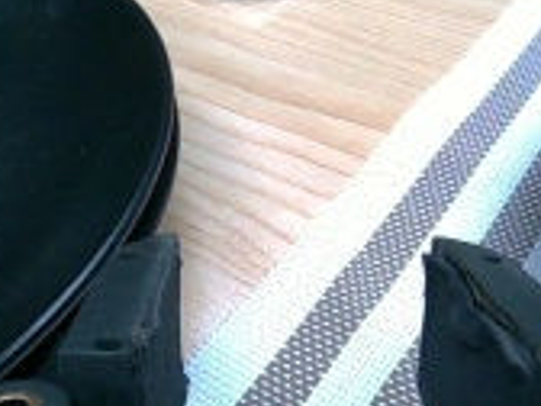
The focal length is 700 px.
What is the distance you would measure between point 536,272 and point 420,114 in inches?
2.57

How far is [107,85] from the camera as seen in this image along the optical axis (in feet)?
0.562

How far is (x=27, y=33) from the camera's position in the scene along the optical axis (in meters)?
0.201

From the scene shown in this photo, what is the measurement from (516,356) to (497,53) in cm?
18.1

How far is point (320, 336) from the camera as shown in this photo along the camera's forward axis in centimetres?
15.1

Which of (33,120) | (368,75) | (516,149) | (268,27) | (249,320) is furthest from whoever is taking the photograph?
(268,27)

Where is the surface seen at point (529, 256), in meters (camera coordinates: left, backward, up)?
(-0.062, -0.168, -0.013)

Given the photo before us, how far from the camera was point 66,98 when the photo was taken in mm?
178

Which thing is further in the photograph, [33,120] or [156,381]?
[33,120]

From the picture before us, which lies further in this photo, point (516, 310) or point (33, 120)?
point (33, 120)

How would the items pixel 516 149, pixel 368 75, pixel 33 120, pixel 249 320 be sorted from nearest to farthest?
pixel 249 320 < pixel 33 120 < pixel 516 149 < pixel 368 75

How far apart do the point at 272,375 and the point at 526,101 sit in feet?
0.408

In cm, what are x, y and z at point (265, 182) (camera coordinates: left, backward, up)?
(0.1, -19.0, 0.5)

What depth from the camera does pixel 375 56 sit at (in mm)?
236

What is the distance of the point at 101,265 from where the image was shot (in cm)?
9.9

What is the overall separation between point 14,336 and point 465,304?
5.8 centimetres

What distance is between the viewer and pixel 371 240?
173 millimetres

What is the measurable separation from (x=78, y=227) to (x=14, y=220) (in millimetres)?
23

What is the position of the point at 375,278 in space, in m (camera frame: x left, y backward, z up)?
(-0.024, -0.163, -0.018)

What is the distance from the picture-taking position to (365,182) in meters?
0.189

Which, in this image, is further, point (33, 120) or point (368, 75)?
point (368, 75)

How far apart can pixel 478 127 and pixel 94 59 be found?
0.109 m

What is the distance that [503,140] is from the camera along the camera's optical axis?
202 mm
